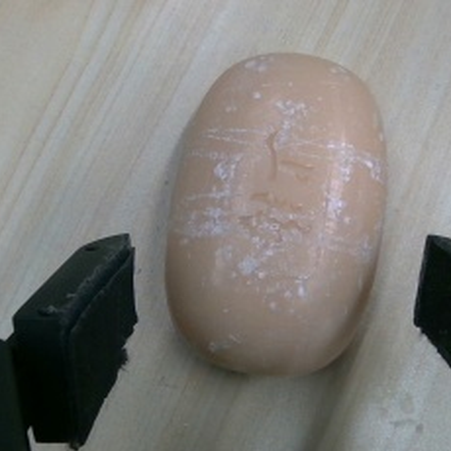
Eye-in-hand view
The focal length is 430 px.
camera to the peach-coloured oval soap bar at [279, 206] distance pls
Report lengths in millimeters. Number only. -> 109
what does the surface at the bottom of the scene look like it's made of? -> light-coloured wood
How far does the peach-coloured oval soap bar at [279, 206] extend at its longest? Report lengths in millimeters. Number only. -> 91
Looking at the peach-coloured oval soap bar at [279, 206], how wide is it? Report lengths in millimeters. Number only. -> 56
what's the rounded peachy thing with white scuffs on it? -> it looks like a bar of soap.
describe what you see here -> a scuffed, peach-coloured oval bar that looks like soap sits on a pale wood-grain surface between the black fingers of a gripper.
